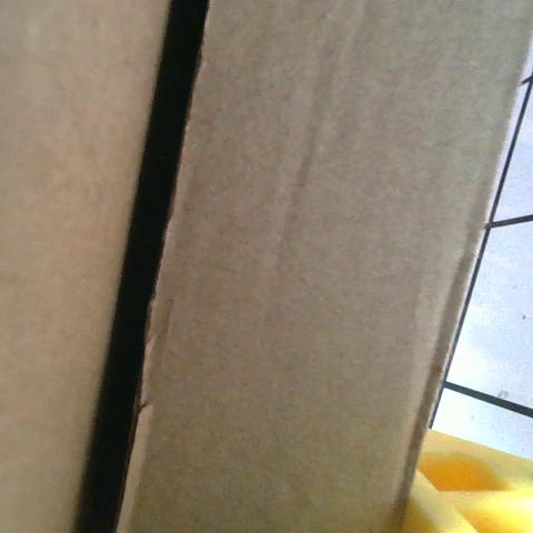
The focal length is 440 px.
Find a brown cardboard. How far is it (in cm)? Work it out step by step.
Location: (344, 133)
Opposite edges: (166, 235), (463, 291)
Size in pixels = √((463 - 166)² + (291 - 235)²) = 302 px
Actual size ≈ 3.8 cm
Distance from the camera = focal length × actual size / size in pixels = 440 × 3.8 / 302 = 5.5 cm
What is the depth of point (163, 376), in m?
0.056
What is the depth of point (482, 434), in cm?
21.7
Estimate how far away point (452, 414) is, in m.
0.241
